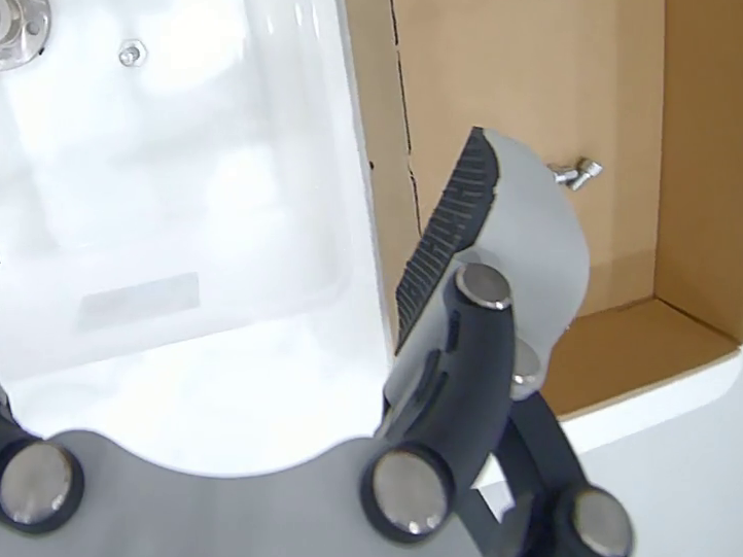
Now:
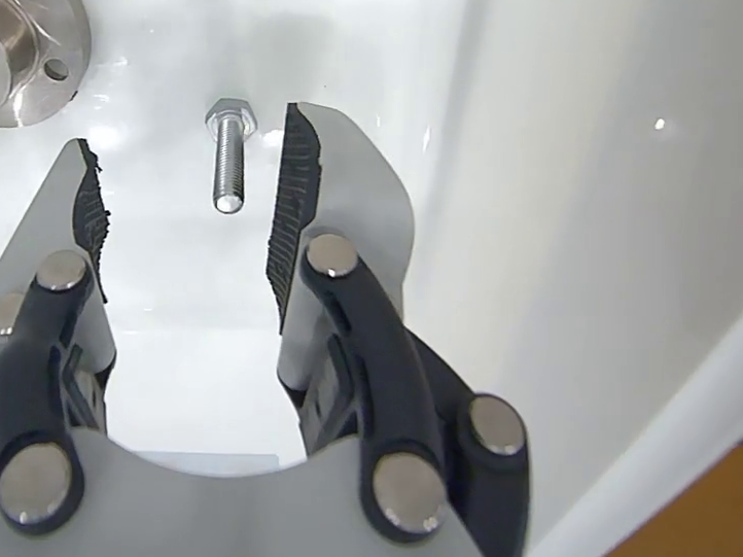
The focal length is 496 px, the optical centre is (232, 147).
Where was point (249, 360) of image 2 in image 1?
[180, 271]
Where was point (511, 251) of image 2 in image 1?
[325, 129]
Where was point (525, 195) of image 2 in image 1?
[315, 83]
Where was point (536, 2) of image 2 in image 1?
out of view
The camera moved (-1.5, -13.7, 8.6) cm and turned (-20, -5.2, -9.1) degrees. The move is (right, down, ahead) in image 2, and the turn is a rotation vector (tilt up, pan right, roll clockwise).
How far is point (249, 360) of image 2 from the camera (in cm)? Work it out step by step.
In image 1: (180, 271)
Lens distortion: small
Without the rotation = (180, 271) rotated by (20, 5.2, 9.1) degrees = (221, 90)
Parallax in y = 90 - 360 = -270 px
Pixels from centre = 90 - 147 = -57 px
Depth = (focal length · move down - pixels from centre · move ahead) / parallax = (496 · (-13.7) - (-57) · 8.6) / (-270) = (-6795.2 - (-490.2)) / (-270) = -6305 / (-270) = 23.4 cm
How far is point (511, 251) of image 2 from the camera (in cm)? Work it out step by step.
In image 1: (325, 129)
Lens distortion: too large to triangulate
Depth ≈ 18.0 cm
